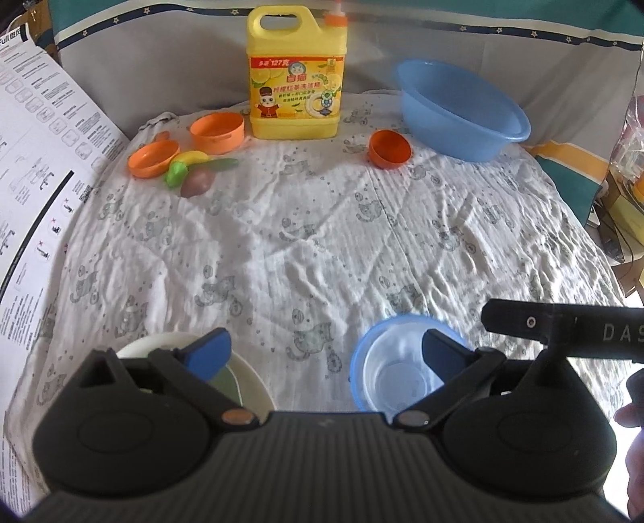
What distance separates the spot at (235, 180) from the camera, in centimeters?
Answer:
40.4cm
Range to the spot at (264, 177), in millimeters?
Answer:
406mm
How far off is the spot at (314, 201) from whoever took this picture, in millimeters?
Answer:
384mm
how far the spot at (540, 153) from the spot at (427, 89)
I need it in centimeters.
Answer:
33.5cm
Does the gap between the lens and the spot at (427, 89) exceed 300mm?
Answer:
yes
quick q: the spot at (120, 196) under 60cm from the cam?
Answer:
yes
